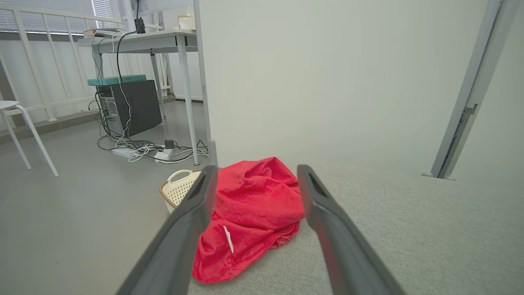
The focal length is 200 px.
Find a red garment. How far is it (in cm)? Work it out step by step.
Position in the image: (259, 207)
Edges: (238, 275), (272, 158)
Span in pixels = sqrt((272 - 238)^2 + (275 - 158)^2) = 122 px
Physical span: about 18.7 cm
Distance = focal length * physical span / span in pixels = 200 * 18.7 / 122 = 30.7 cm
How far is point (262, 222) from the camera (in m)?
0.277
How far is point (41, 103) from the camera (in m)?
1.984
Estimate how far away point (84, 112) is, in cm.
241.6
